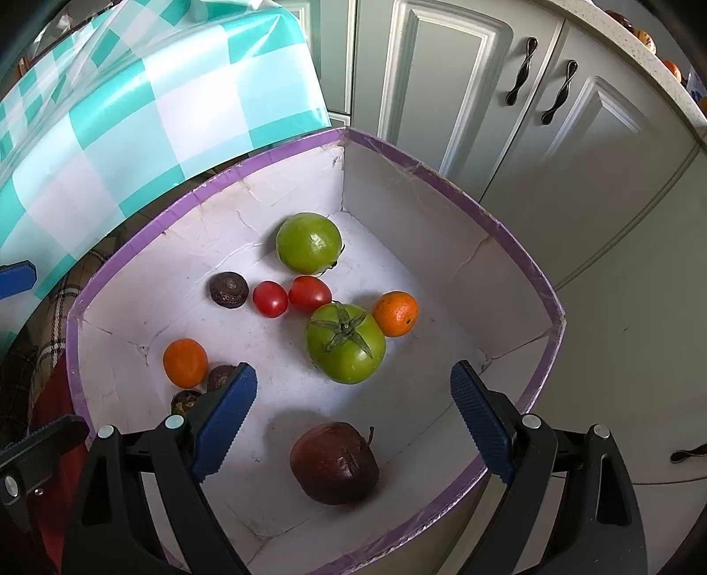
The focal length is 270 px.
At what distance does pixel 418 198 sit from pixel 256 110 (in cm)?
14.5

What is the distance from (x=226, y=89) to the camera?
0.123 m

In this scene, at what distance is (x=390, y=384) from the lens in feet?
0.685

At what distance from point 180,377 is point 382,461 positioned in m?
0.173

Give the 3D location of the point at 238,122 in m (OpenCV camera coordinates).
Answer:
(-0.078, -0.113, 0.142)

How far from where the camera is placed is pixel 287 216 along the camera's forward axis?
0.258 meters

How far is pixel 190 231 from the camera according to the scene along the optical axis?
0.189m

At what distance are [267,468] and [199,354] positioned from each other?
0.108 m

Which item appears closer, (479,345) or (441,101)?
(479,345)

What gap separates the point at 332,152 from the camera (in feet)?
0.756

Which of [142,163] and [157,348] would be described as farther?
[157,348]

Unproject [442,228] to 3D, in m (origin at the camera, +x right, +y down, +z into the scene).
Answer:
(0.071, -0.053, 0.210)

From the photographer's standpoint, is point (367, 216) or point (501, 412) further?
point (367, 216)

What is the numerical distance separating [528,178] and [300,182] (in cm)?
39.3

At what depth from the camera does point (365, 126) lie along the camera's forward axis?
44.3 centimetres

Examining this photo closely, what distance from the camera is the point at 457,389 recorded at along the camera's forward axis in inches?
3.87

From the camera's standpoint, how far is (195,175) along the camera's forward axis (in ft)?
0.513
